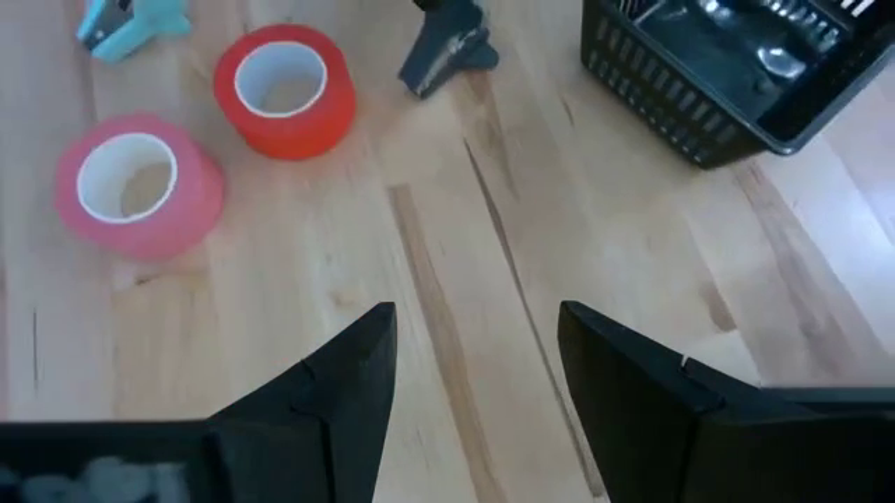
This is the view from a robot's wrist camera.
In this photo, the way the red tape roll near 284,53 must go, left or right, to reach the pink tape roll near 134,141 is left.
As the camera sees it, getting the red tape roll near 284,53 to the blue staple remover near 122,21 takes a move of 8.7 cm left, 2.2 cm up and 1.1 cm forward.
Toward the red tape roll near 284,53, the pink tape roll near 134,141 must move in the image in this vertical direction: up.
